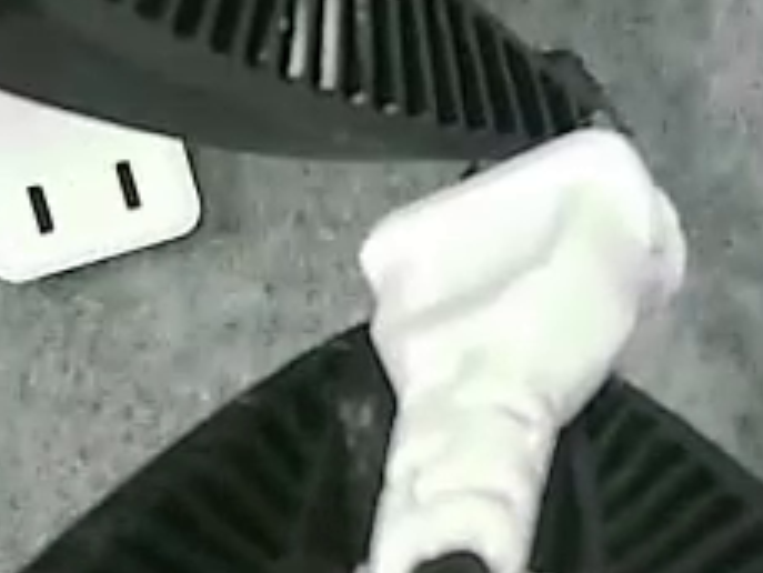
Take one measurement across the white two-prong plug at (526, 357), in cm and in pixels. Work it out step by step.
True size ≈ 3.3 cm
Opposite edges: (517, 157), (534, 533)
Apparent size = sqrt((534 - 517)^2 + (533 - 157)^2) = 376 px
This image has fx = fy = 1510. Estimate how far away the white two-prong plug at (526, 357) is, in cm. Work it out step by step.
Depth = focal length * true size / apparent size = 1510 * 3.3 / 376 = 13.3 cm
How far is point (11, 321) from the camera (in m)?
0.23
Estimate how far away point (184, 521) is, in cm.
10.4
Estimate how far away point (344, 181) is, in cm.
25.1
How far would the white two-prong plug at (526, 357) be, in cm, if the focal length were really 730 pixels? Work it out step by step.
Depth = focal length * true size / apparent size = 730 * 3.3 / 376 = 6.4 cm
